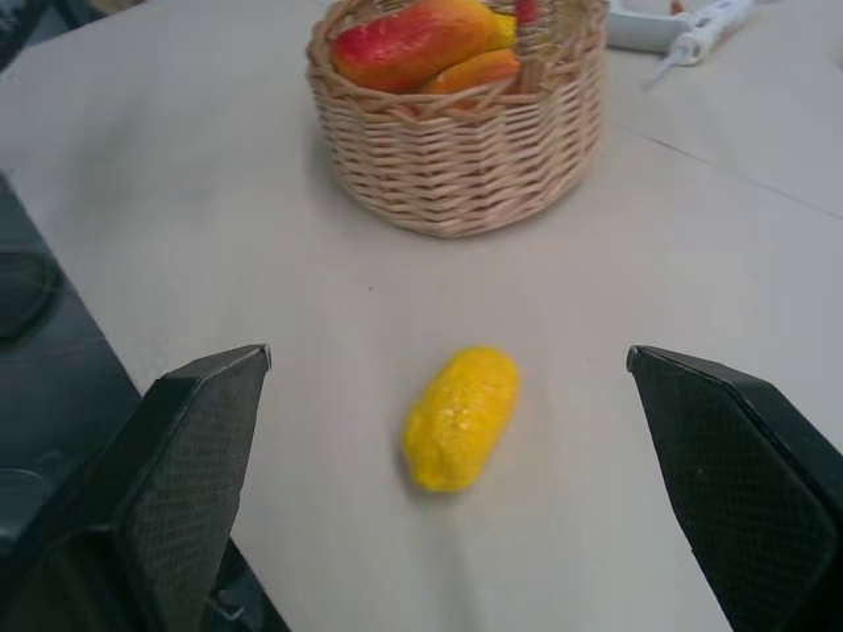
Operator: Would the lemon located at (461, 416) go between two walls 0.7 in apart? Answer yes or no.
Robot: no
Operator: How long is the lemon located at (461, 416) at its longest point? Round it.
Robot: 3 in
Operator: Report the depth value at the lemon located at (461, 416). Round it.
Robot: 9 in
